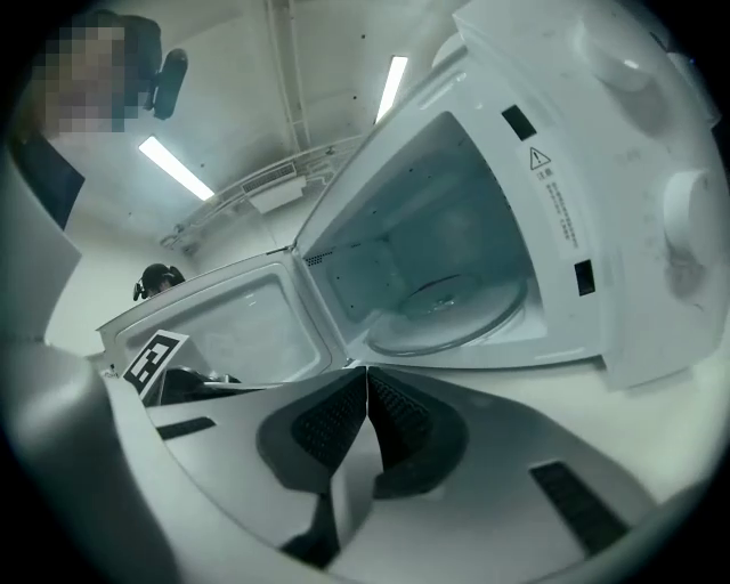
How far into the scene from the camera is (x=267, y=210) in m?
2.731

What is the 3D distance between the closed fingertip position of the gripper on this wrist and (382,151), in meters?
0.171

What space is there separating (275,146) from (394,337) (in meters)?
3.234

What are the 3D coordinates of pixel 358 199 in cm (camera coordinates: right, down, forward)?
(-0.9, -9.6, 17.2)

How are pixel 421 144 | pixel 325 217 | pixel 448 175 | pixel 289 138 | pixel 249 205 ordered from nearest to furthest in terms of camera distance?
pixel 421 144 < pixel 325 217 < pixel 448 175 < pixel 289 138 < pixel 249 205

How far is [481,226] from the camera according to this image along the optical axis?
29.4 cm

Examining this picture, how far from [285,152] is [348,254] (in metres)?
3.139

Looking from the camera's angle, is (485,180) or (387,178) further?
(485,180)

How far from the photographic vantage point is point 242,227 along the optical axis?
8.720ft

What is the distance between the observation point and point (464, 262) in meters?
0.349

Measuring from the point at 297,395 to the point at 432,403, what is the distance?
0.200 feet

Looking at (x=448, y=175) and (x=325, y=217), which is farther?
(x=448, y=175)

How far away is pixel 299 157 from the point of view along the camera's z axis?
2.267m

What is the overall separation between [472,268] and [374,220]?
0.234 m

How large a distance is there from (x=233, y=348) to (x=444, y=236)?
447mm

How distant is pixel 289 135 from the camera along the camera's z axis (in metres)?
1.956

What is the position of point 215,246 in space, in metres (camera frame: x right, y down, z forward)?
(-2.748, -0.762, 2.477)

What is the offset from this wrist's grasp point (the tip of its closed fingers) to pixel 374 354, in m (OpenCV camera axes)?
(0.018, 0.043, 0.139)

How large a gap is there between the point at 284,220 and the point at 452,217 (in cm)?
325.0

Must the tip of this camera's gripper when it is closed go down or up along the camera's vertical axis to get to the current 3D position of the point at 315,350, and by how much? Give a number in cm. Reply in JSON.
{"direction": "down", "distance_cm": 5.0}

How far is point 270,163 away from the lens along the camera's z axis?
2.281 meters

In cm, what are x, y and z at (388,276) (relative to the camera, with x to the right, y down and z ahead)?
(5.4, -3.2, 43.3)

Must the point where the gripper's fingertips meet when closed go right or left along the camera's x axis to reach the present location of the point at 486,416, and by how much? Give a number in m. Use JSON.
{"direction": "right", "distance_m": 0.053}

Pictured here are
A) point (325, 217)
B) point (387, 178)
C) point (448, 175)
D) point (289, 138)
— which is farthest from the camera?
point (289, 138)

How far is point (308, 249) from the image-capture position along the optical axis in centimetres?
26.3

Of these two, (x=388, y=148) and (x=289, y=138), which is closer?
(x=388, y=148)

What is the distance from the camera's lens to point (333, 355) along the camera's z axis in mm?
285
